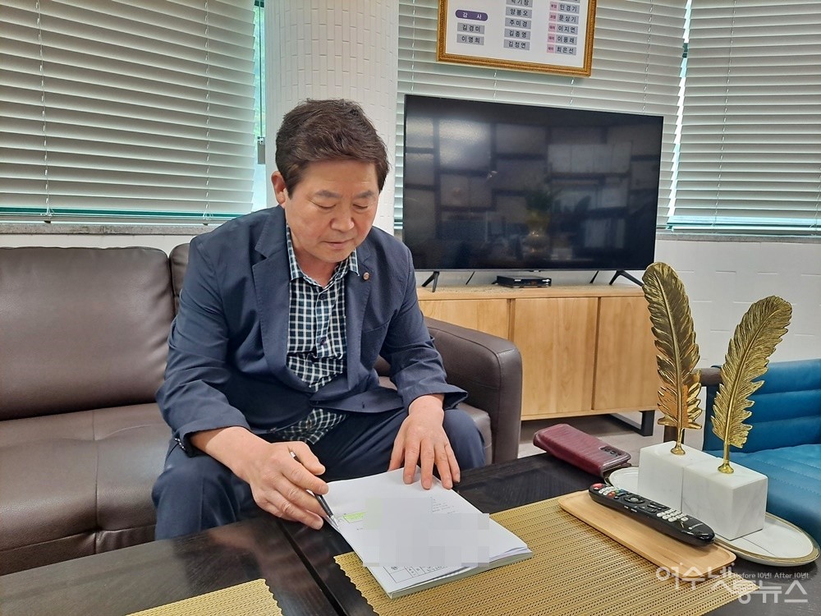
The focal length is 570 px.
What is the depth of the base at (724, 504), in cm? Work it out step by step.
Edge pixels: (681, 498), (766, 498)
True size across the view ≈ 12.5 cm
Size in pixels = 766 - 681 = 85 px
Depth = focal length × true size / size in pixels = 570 × 12.5 / 85 = 83.8 cm
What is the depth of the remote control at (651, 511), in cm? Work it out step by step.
Edge pixels: (590, 486), (714, 542)
True size across the view ≈ 20.0 cm
Size in pixels = √((714 - 590)² + (542 - 486)²) = 136 px
Depth = focal length × true size / size in pixels = 570 × 20.0 / 136 = 83.8 cm
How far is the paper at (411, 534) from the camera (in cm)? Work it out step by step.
Edge pixels: (320, 497), (531, 553)
True size across the view ≈ 32.2 cm
Size in pixels = √((531 - 320)² + (553 - 497)²) = 218 px
Depth = focal length × true size / size in pixels = 570 × 32.2 / 218 = 84.2 cm
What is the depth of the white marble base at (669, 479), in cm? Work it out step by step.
Edge pixels: (638, 491), (717, 458)
True size across the view ≈ 13.6 cm
Size in pixels = √((717 - 638)² + (491 - 458)²) = 86 px
Depth = focal length × true size / size in pixels = 570 × 13.6 / 86 = 90.1 cm
